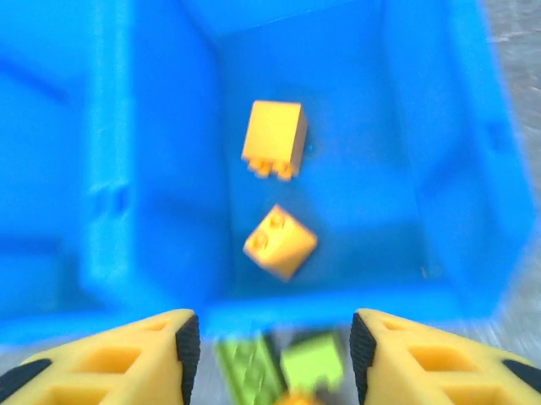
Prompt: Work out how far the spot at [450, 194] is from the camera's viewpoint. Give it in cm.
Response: 14.4 cm

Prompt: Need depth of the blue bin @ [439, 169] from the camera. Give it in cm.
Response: 15.4 cm

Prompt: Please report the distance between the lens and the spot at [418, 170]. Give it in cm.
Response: 19.3 cm

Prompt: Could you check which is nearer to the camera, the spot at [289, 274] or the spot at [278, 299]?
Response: the spot at [278, 299]

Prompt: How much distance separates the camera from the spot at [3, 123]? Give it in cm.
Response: 24.3 cm

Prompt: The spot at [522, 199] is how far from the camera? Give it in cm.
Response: 10.1 cm

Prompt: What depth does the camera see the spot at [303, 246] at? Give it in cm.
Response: 20.6 cm

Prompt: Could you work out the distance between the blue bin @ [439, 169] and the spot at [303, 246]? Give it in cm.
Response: 9.0 cm

